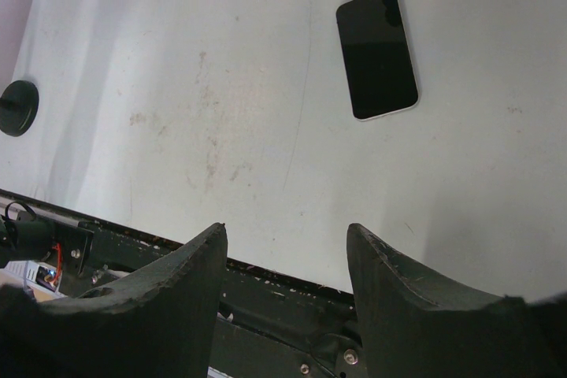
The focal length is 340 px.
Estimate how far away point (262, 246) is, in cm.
40.6
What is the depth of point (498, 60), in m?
0.328
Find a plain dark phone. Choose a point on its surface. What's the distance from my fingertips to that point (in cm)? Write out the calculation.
Where the fingertips would meet: at (285, 230), depth ≈ 14.9 cm
Plain dark phone: at (376, 51), depth ≈ 37.3 cm
Forward = object depth - fingertip depth = 37.3 - 14.9 = 22.4 cm
Right of the fingertips ≈ 9.9 cm
Down from the fingertips ≈ -17.0 cm
Straight-line distance = √(forward² + right² + down²) = √(22.4² + 9.9² + (-17.0)²) = 29.8 cm
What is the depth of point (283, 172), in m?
0.408
